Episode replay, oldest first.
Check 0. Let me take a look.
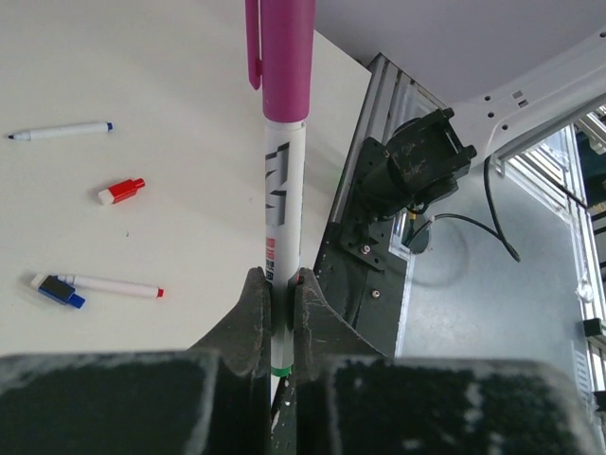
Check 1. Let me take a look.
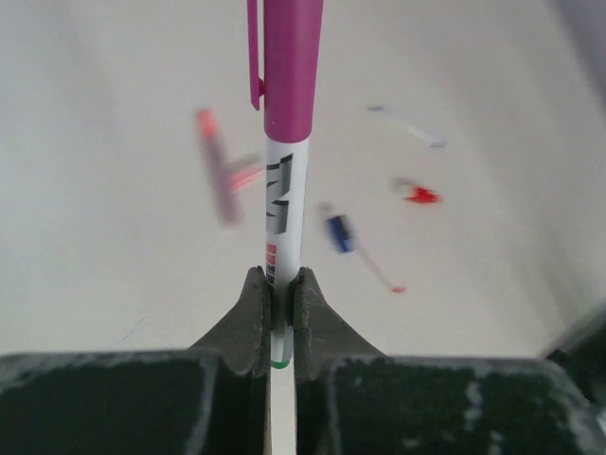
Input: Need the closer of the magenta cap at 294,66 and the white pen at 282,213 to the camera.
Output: I'd say the magenta cap.
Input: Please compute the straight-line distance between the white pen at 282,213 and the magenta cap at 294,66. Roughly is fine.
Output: Around 4 cm.
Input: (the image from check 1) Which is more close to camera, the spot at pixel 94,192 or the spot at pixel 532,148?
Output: The spot at pixel 94,192 is closer to the camera.
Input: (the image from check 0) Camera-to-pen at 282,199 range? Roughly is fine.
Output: It's roughly 10 cm from the lens.
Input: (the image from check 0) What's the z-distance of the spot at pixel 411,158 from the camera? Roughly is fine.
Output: About 43 cm from the camera.
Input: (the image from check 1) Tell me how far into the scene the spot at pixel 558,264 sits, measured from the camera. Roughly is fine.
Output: The depth is 49 cm.
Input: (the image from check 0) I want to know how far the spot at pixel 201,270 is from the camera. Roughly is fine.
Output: The camera is 39 cm from the spot at pixel 201,270.
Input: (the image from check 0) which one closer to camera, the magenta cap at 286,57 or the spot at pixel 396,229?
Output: Going with the magenta cap at 286,57.
